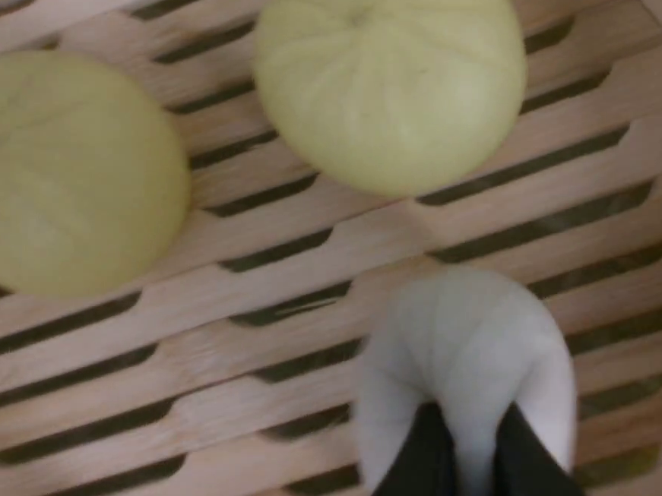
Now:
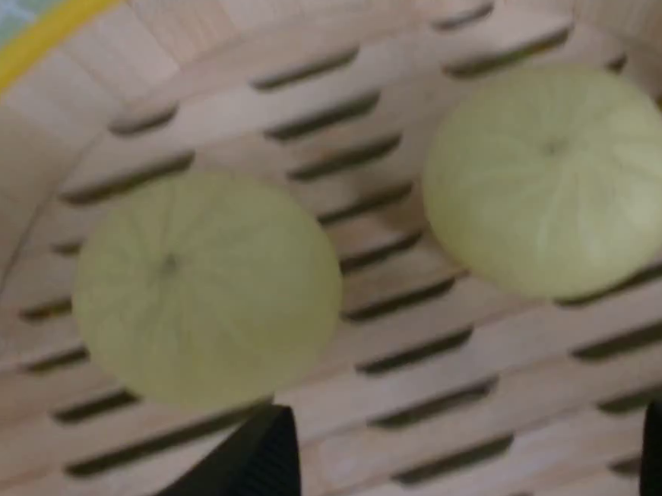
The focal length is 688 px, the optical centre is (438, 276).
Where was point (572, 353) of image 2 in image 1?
[430, 254]
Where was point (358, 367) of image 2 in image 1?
[220, 262]
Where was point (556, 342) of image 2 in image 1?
[415, 242]
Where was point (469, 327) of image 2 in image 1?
[330, 224]
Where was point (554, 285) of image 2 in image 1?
[383, 179]
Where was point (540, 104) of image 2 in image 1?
out of view
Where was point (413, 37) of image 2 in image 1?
out of view
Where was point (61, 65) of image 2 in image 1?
out of view
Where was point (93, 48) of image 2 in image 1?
out of view
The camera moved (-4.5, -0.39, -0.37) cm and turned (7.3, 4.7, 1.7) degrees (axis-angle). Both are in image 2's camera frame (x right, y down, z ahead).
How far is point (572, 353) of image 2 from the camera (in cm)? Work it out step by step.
In image 1: (430, 254)
Lens distortion: small
Without the rotation = (430, 254) rotated by (-7.3, -4.7, -1.7) degrees = (374, 343)
Disparity in x = 374 - 572 = -198 px
Pixels from centre = 374 - 438 = -64 px
Depth = (focal length * move right - pixels from centre * move ahead) / disparity = (688 * (-4.5) - (-64) * (-0.37)) / (-198) = (-3096 - 23.68) / (-198) = -3119.68 / (-198) = 15.8 cm
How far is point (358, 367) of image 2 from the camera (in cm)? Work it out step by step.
In image 1: (220, 262)
Lens distortion: small
Without the rotation = (220, 262) rotated by (-7.3, -4.7, -1.7) degrees = (155, 358)
Disparity in x = 155 - 358 = -203 px
Pixels from centre = 155 - 438 = -283 px
Depth = (focal length * move right - pixels from centre * move ahead) / disparity = (688 * (-4.5) - (-283) * (-0.37)) / (-203) = (-3096 - 104.71) / (-203) = -3200.71 / (-203) = 15.8 cm
